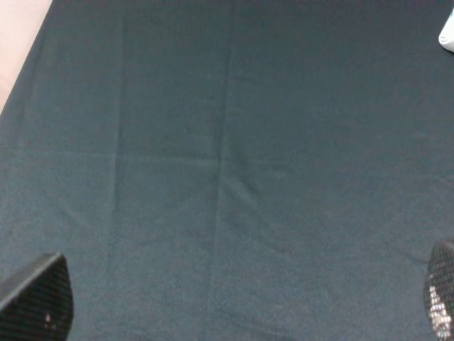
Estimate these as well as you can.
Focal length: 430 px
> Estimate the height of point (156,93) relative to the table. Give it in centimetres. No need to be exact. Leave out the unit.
0
